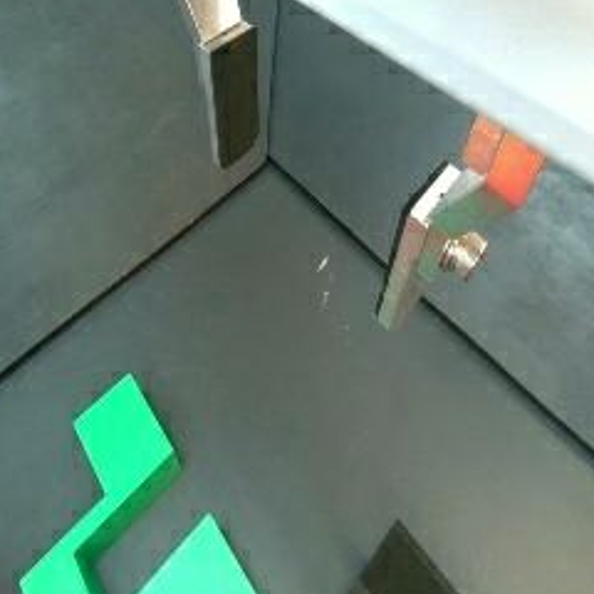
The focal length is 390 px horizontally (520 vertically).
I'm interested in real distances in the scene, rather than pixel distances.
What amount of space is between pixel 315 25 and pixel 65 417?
1.215ft

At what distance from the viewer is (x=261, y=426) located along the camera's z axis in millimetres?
300

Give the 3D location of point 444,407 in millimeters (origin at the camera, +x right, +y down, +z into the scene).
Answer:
(118, 67, 316)

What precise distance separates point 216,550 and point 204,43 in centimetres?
20.8

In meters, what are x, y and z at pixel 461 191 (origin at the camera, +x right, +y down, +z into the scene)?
(0.046, -0.022, 0.109)

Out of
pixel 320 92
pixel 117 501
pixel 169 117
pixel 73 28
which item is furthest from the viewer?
pixel 320 92

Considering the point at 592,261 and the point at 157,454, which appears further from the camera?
the point at 592,261

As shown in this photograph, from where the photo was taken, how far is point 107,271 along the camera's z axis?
0.344m

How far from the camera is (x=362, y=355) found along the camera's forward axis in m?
0.335

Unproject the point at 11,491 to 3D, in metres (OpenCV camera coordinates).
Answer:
(-0.206, 0.105, 0.269)

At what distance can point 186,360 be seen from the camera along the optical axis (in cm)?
32.4

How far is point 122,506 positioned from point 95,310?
0.498 feet

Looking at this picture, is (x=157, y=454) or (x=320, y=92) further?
(x=320, y=92)

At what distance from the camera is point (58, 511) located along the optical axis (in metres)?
0.265

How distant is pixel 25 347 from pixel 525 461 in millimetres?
403

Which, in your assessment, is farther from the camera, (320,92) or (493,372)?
(320,92)

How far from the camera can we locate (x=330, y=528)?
269mm

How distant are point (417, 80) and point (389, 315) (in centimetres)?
28.0

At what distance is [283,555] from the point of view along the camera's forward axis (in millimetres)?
260

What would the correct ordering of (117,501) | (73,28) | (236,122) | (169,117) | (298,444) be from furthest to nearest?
(169,117) → (73,28) → (298,444) → (117,501) → (236,122)

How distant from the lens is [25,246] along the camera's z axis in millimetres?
308

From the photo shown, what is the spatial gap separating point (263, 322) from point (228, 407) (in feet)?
0.217

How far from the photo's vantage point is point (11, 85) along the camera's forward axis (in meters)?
0.297
